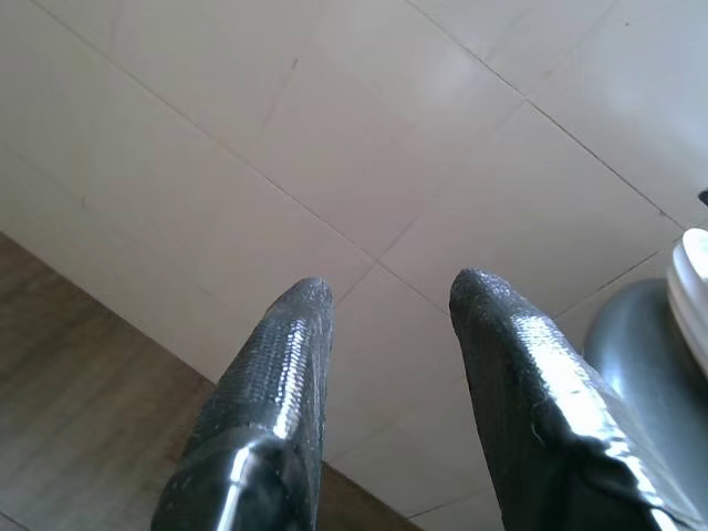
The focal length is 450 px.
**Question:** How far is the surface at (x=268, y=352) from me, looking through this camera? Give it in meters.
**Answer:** Close to 0.066 meters.

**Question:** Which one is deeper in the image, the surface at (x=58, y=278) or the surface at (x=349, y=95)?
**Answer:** I think the surface at (x=58, y=278).

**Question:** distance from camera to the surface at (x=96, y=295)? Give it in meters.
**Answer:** The depth is 0.846 meters.

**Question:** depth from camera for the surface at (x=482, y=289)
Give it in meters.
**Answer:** The surface at (x=482, y=289) sits about 0.087 meters away.

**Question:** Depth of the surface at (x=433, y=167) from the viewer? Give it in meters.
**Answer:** Roughly 0.444 meters.

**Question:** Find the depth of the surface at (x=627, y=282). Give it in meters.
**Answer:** Around 0.436 meters.

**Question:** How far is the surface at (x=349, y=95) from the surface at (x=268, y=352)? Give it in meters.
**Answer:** It's about 0.409 meters.

